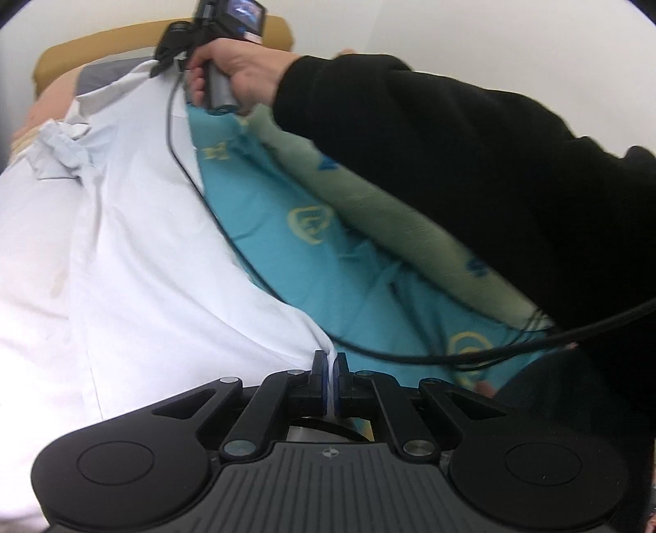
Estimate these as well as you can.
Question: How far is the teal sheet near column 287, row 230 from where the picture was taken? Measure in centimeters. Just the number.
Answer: 34.3

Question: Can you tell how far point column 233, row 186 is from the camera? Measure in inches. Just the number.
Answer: 14.5

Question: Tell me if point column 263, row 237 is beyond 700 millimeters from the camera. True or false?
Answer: false

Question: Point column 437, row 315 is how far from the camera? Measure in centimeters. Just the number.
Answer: 34.3

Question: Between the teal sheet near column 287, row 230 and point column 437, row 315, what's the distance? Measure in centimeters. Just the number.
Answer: 20.0

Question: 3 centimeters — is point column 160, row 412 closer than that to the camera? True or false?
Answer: false

